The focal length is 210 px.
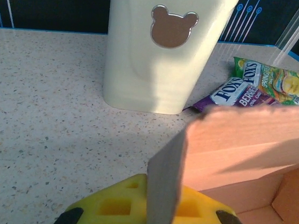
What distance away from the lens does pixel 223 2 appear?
0.642 ft

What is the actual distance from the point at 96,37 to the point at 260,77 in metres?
0.33

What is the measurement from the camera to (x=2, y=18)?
385mm

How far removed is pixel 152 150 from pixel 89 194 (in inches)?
3.31

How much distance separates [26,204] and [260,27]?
28.51 inches

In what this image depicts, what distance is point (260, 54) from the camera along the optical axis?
575mm

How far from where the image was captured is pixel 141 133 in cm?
25.6

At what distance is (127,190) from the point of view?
7.5 centimetres

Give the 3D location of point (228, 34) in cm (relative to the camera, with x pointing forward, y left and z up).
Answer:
(60.8, -23.0, 22.7)

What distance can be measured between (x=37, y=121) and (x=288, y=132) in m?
0.24

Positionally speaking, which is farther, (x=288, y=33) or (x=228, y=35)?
(x=288, y=33)

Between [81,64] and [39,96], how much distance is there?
4.00 inches

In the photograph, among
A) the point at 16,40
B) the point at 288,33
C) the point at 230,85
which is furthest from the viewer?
the point at 288,33

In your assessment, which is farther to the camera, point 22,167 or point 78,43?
point 78,43

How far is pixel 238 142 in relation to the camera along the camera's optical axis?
7.1 cm

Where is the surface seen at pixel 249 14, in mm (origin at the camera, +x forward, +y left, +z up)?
(588, -283, 276)

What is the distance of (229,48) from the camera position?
0.55 m

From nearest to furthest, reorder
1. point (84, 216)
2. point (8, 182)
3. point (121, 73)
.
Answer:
point (84, 216)
point (8, 182)
point (121, 73)

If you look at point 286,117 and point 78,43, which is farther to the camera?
point 78,43

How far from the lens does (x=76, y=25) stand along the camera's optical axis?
443 mm

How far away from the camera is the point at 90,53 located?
370 millimetres

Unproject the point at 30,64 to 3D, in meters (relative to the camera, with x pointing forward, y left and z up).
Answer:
(0.306, 0.178, 0.071)

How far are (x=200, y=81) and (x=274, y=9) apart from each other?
0.43 meters
